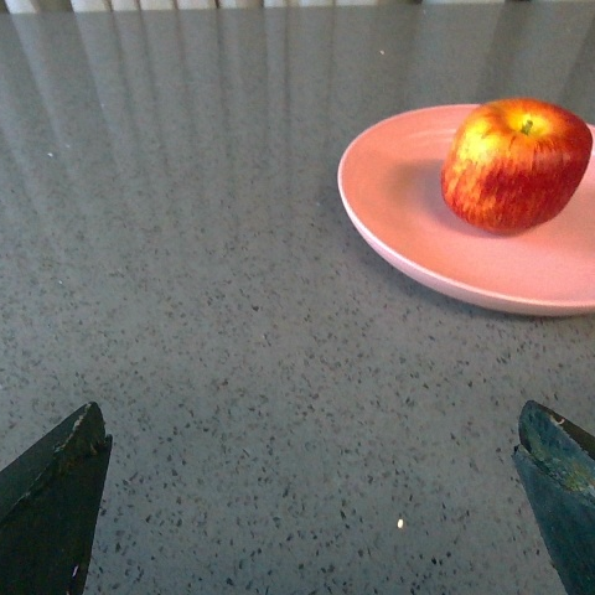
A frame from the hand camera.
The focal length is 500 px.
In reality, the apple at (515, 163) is 6.7 centimeters wide.
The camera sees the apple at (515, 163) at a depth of 24.5 centimeters.
